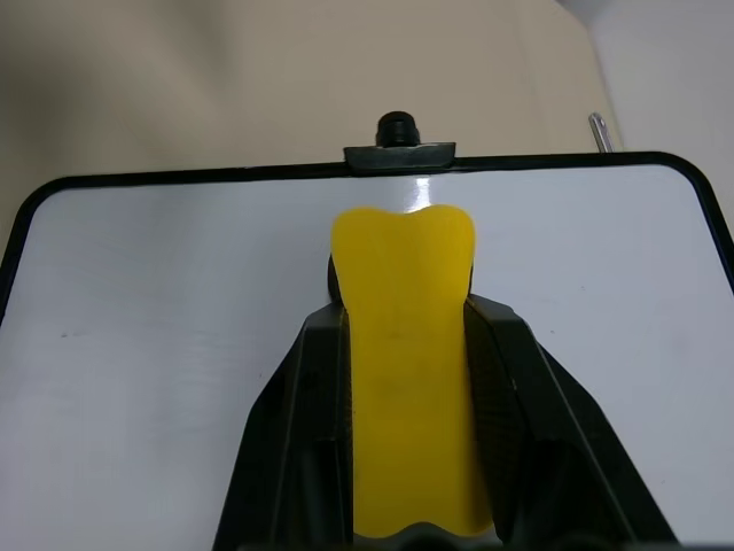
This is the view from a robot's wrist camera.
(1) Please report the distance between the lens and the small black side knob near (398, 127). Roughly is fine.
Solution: 12 cm
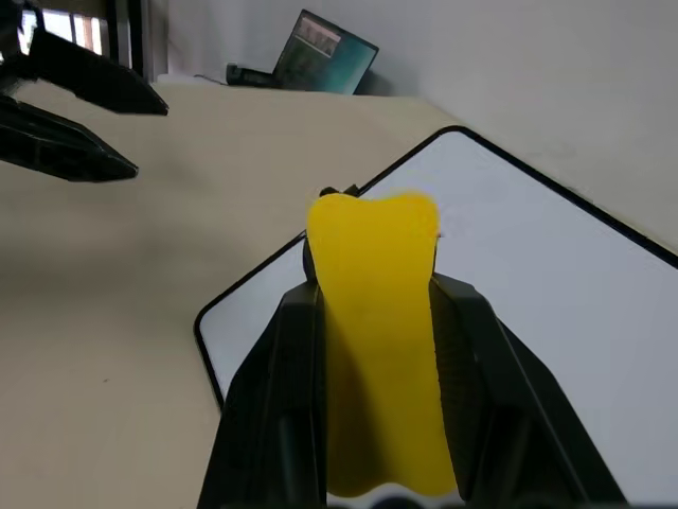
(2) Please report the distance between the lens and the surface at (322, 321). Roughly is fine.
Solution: 9 cm
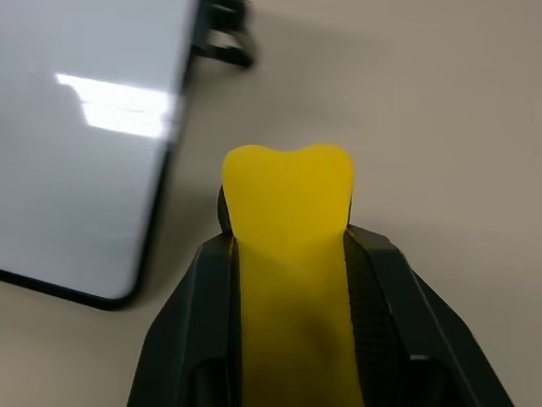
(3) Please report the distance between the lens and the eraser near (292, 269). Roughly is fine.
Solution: 9 cm
